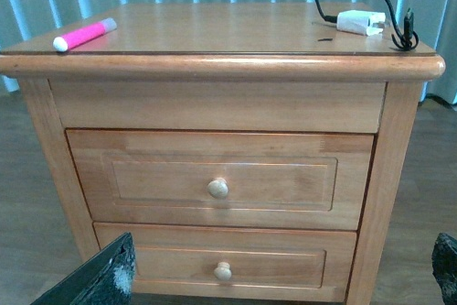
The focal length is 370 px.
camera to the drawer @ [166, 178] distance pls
around 46.9 cm
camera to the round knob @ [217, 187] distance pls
around 45.0 cm
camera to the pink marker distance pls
around 40.3 cm
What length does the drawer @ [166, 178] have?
around 36.7 cm
